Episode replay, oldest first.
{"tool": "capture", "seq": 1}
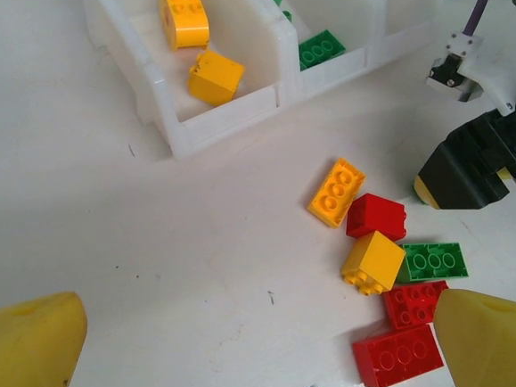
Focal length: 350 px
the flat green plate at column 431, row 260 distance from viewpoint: 31.5 cm
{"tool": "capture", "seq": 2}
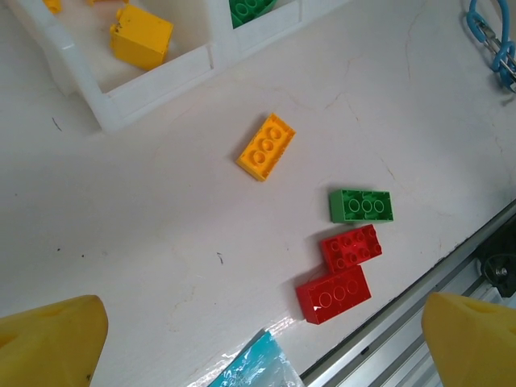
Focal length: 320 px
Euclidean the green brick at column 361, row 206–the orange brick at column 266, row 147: 11.1 cm
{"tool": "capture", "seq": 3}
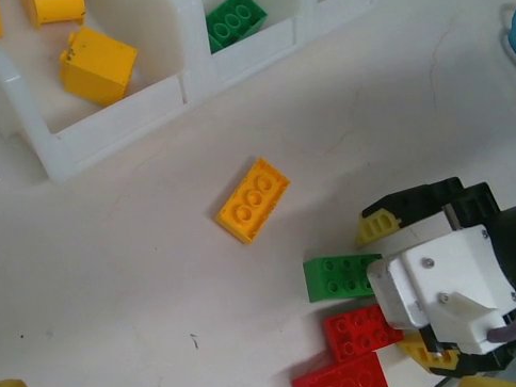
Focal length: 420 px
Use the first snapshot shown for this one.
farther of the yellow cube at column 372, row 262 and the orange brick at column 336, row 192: the orange brick
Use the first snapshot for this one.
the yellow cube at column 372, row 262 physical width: 4.0 cm
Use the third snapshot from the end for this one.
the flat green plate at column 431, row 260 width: 3.3 cm
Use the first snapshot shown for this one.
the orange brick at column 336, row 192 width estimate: 3.3 cm
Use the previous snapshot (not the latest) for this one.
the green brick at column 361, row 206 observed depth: 31.4 cm
